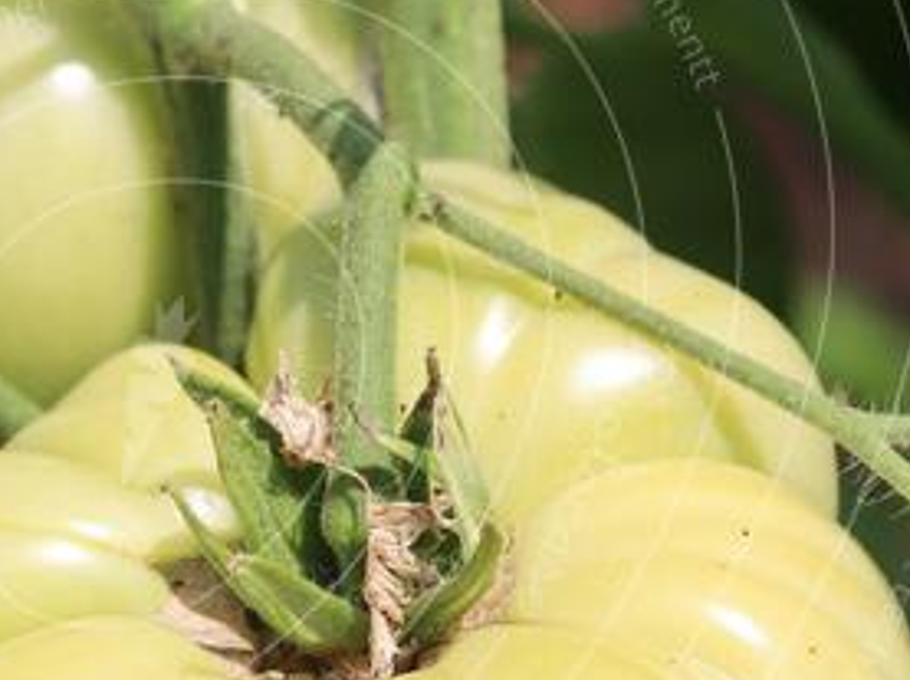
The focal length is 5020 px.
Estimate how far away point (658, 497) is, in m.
0.463
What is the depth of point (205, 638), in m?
0.469
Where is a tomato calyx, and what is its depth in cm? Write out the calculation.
Position in the image: (343, 533)
Edge pixels: (182, 382), (455, 625)
Size in pixels = √((455 − 182)² + (625 − 382)²) = 365 px
Physical size ≈ 3.3 cm
Distance = focal length × physical size ÷ size in pixels = 5020 × 3.3 ÷ 365 = 45.4 cm
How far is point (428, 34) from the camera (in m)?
0.513
